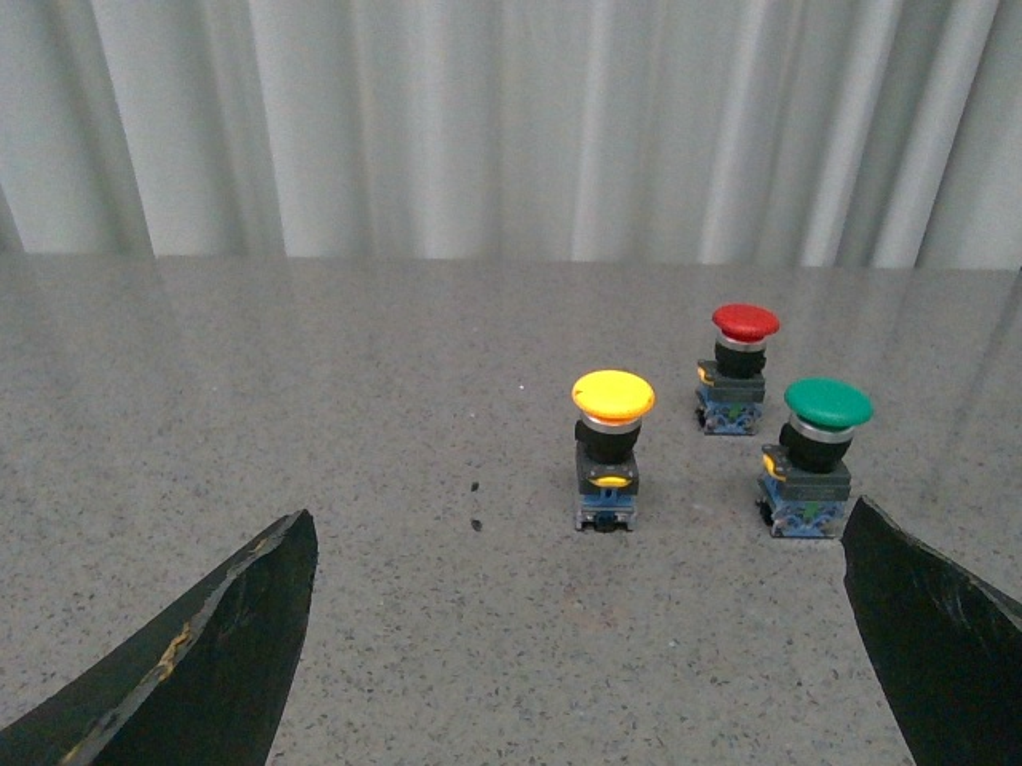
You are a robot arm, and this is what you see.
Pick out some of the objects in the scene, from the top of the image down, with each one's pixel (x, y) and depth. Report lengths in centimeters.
- red push button: [741, 323]; 36.9 cm
- yellow push button: [609, 396]; 29.3 cm
- green push button: [831, 404]; 29.3 cm

